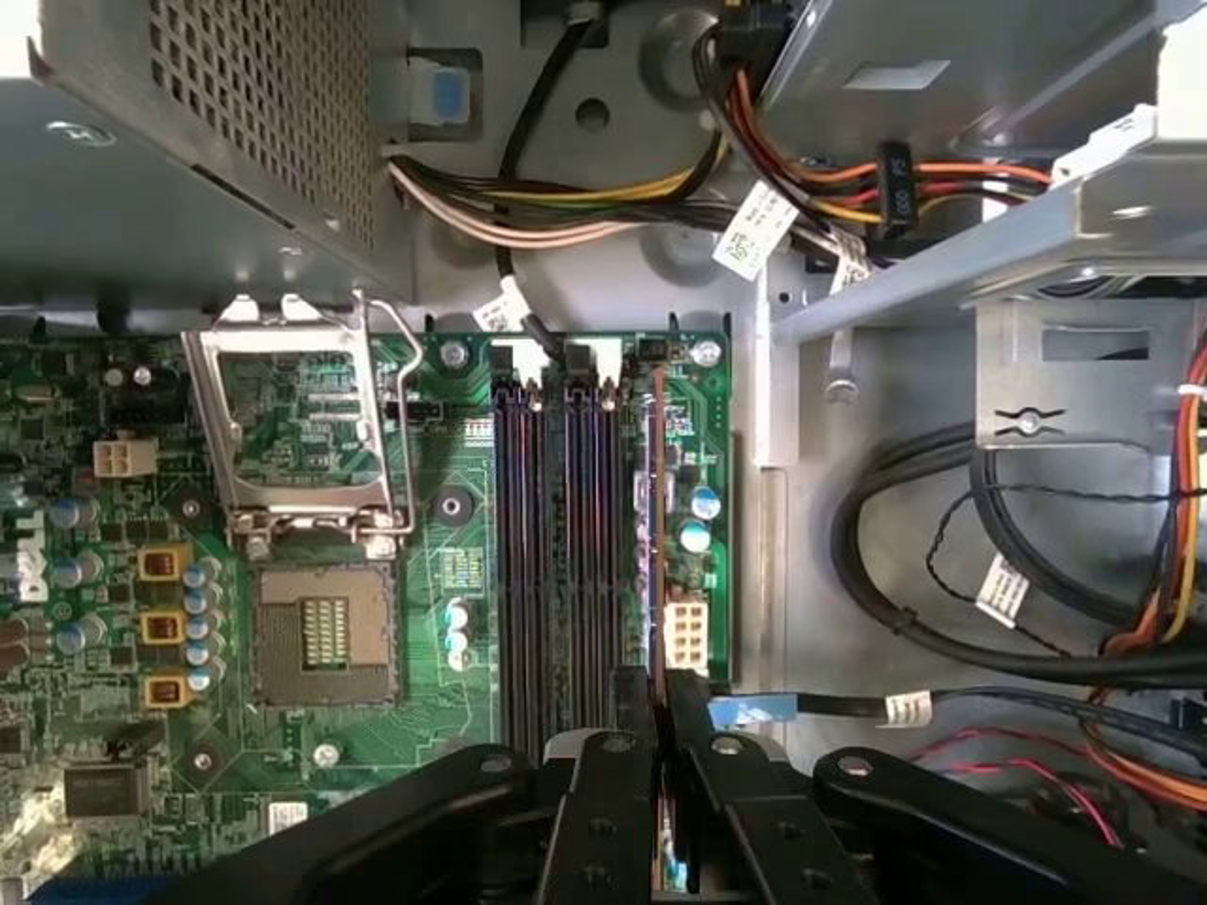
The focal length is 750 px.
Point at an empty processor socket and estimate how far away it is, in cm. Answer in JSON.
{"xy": [323, 632], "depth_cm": 21.6}
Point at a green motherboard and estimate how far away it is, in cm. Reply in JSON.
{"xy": [114, 640], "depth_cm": 21.6}
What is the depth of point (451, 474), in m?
0.21
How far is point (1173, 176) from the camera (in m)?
0.08
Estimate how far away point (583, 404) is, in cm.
20.5
